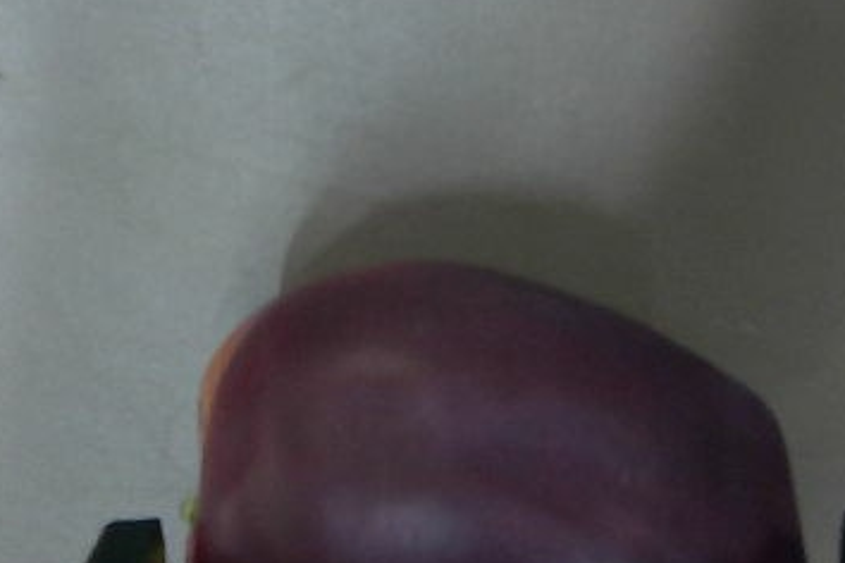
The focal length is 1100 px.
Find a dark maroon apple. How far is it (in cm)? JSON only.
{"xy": [480, 495], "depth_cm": 14.5}
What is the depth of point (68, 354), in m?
0.189
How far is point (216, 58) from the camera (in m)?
0.174
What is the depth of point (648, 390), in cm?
15.4
